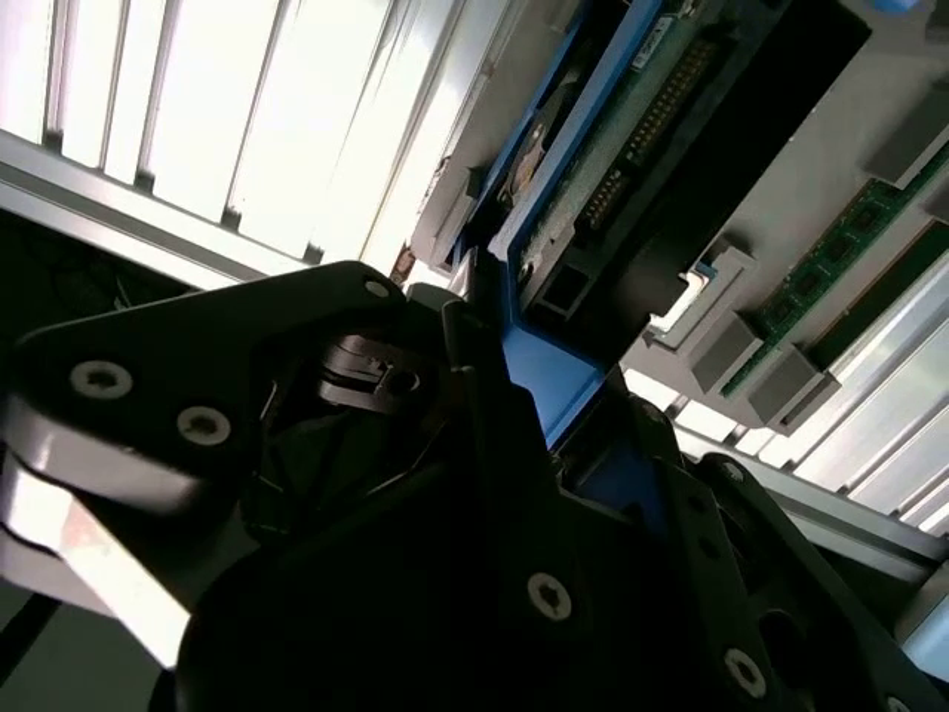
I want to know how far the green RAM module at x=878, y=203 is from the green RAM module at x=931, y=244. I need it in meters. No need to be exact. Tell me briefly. Around 0.04 m, point to point.
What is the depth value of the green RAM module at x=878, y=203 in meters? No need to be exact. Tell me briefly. Looks like 0.23 m.
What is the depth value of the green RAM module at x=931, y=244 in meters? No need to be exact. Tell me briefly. Around 0.24 m.
